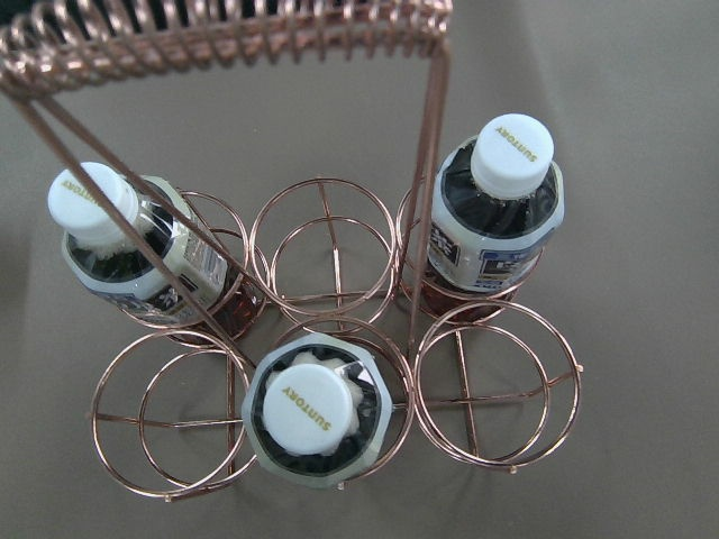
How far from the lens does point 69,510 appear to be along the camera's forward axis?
0.372 metres

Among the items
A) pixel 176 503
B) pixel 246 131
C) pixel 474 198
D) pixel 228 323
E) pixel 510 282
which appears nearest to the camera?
pixel 474 198

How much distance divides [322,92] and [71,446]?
0.359 metres

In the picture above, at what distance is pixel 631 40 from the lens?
1.596 feet

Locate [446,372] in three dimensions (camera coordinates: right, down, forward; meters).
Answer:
(0.065, 0.075, 0.392)

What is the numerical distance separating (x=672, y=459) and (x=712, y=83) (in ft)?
1.093

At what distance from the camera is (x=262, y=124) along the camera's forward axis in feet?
1.555

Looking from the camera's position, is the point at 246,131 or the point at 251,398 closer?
the point at 251,398

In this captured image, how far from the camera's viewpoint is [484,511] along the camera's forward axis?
35.9 centimetres

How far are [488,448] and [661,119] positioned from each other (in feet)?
1.060

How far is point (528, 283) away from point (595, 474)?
0.145 meters

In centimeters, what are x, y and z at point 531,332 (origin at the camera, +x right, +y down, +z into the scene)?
(13.1, 4.6, 40.0)

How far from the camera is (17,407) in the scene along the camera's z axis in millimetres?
398

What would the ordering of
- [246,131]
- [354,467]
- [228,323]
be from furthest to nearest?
[246,131]
[228,323]
[354,467]

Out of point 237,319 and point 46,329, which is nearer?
point 237,319

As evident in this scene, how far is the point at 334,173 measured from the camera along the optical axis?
0.454 metres

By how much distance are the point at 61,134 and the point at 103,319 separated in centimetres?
19.0

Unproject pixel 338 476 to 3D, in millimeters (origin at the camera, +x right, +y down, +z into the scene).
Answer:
(-8, 81, 207)

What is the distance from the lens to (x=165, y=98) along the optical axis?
0.488 meters

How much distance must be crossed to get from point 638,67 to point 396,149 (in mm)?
237

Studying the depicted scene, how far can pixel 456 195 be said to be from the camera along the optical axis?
0.238 meters

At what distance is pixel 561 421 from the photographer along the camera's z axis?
0.377 metres

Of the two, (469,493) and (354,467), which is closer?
(354,467)
